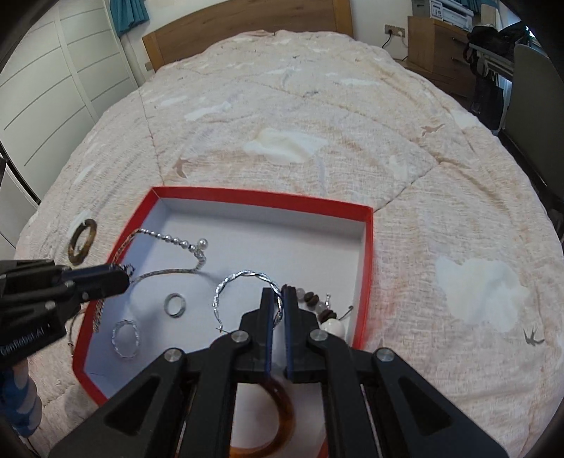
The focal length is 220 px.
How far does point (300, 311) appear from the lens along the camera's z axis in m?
0.095

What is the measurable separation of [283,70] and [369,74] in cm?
25.7

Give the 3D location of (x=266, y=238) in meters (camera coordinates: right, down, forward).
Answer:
(-0.012, 0.008, 0.178)

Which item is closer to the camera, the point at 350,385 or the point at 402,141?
the point at 350,385

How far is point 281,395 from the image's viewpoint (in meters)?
0.106

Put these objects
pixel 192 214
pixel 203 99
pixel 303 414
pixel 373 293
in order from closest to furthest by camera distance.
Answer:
pixel 303 414, pixel 373 293, pixel 192 214, pixel 203 99

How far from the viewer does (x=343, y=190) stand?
0.195m

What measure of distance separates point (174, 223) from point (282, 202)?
0.398ft

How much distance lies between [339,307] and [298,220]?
73 millimetres

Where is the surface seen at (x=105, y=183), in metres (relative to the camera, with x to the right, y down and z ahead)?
(-0.328, -0.088, 0.299)

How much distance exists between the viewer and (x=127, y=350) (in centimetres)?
13.3

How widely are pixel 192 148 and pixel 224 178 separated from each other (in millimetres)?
98

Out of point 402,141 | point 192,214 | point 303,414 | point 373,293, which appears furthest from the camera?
point 402,141

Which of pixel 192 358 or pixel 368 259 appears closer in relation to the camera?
pixel 192 358

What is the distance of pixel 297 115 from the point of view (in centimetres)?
30.5

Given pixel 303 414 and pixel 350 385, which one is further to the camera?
pixel 303 414

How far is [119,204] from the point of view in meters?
0.246

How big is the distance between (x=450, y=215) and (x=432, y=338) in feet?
0.372

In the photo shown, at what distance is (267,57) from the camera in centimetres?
68.2

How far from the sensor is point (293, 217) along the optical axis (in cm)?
16.8

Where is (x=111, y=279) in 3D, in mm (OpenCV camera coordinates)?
(-113, 32, 108)

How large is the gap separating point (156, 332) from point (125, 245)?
8.5cm

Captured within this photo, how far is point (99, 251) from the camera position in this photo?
199mm
